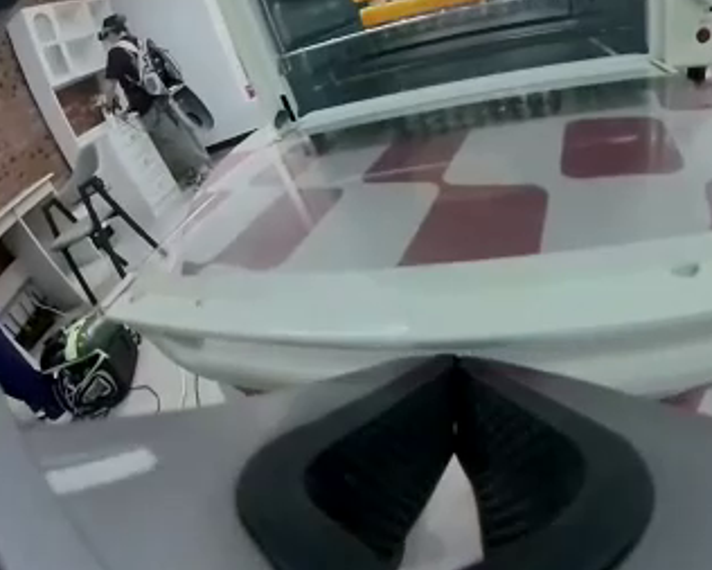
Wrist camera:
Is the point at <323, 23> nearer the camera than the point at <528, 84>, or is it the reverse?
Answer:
Looks like the point at <528, 84>.
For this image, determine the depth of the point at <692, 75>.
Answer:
Approximately 14.6cm.
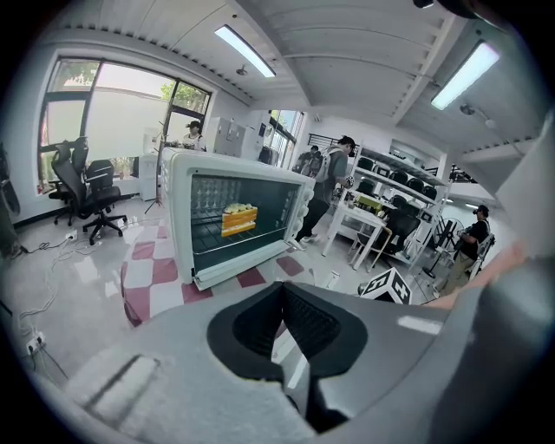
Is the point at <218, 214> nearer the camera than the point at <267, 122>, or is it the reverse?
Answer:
Looks like the point at <218, 214>.
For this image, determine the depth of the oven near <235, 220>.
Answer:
Approximately 31.4cm.
